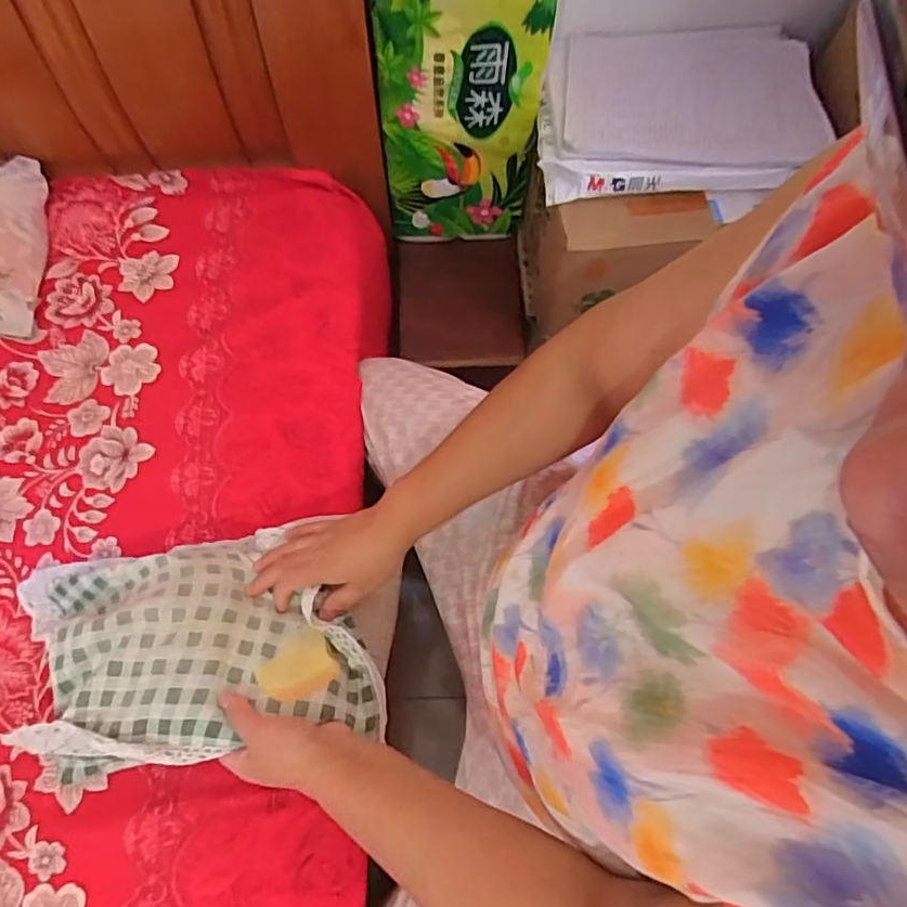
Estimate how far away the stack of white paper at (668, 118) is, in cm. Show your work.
Edge pixels: (538, 142), (830, 122)
Real size: about 35.8 cm
Size in pixels = sqrt((830 - 538)^2 + (142 - 122)^2) = 293 px
Focal length: about 610 px
Distance from the camera = focal length * real size / size in pixels = 610 * 35.8 / 293 = 74.5 cm
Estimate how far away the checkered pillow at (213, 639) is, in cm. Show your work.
Edge pixels: (6, 743), (383, 680)
Real size: about 36.8 cm
Size in pixels = sqrt((383 - 6)^2 + (743 - 680)^2) = 382 px
Distance from the camera = focal length * real size / size in pixels = 610 * 36.8 / 382 = 58.8 cm
